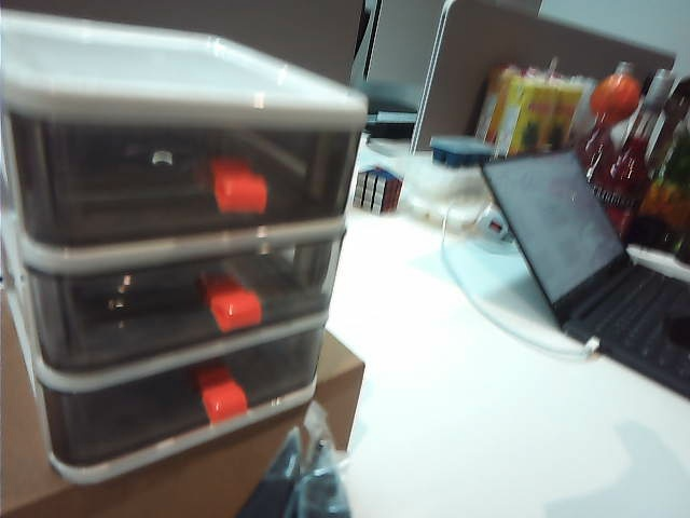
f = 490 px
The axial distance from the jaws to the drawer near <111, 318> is 9 cm.
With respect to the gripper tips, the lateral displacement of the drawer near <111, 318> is 8 cm to the left.
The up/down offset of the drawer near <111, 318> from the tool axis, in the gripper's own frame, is 3 cm down.
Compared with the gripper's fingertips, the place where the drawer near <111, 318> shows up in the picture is higher.
